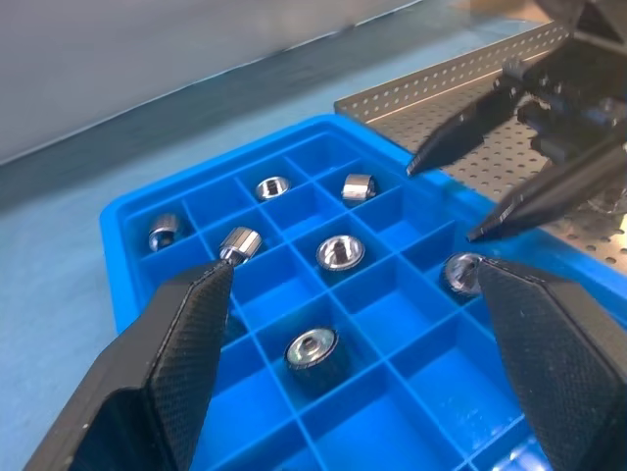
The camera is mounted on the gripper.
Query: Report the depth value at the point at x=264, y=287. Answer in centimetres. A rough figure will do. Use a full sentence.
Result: From where the picture was taken, the point at x=264, y=287 is about 27 centimetres away.
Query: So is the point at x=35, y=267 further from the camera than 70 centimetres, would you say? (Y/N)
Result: N
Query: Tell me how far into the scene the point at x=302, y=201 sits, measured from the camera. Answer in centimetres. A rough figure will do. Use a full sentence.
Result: From where the picture was taken, the point at x=302, y=201 is about 33 centimetres away.
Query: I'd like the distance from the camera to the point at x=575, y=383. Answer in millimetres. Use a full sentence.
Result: The depth of the point at x=575, y=383 is 66 millimetres.
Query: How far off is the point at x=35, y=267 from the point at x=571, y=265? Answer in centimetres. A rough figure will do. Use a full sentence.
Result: Taking depth into account, the point at x=571, y=265 and the point at x=35, y=267 are 44 centimetres apart.
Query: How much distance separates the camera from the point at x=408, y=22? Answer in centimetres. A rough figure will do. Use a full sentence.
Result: From the viewpoint of this photo, the point at x=408, y=22 is 73 centimetres away.
